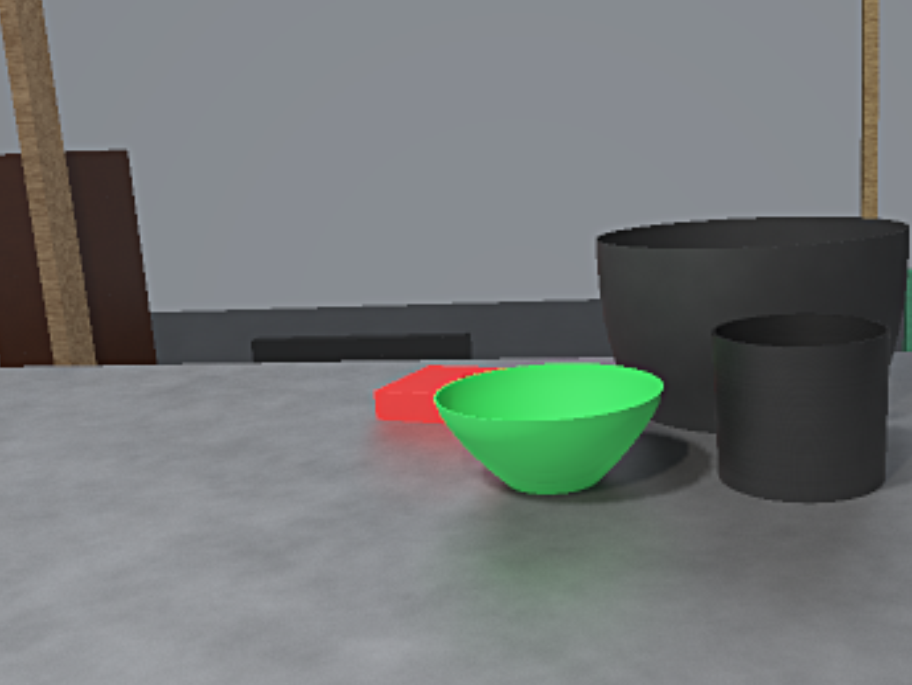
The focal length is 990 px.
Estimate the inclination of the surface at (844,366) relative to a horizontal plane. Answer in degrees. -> 89°
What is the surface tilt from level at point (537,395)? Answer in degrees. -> 58°
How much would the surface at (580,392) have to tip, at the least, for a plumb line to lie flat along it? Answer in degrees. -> 32°
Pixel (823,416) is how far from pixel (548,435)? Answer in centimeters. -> 15.8 centimetres
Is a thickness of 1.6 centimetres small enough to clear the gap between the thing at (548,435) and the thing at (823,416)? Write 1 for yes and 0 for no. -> 1
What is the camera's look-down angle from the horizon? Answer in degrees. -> 11°
